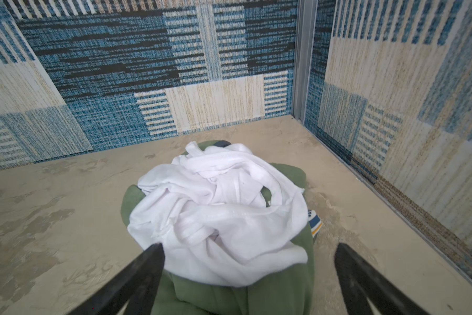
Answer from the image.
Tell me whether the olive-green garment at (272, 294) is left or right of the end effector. Right
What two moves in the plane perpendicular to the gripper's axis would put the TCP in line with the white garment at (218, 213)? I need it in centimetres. 2.6 cm to the left and 2.7 cm down
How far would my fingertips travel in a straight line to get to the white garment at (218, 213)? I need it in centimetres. Around 7.0 cm
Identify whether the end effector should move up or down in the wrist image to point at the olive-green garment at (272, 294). Down
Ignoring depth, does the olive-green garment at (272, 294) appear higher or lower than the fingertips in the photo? Lower
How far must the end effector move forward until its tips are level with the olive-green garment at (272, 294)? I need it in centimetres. Around 1.5 cm
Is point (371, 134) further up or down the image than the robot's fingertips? Up
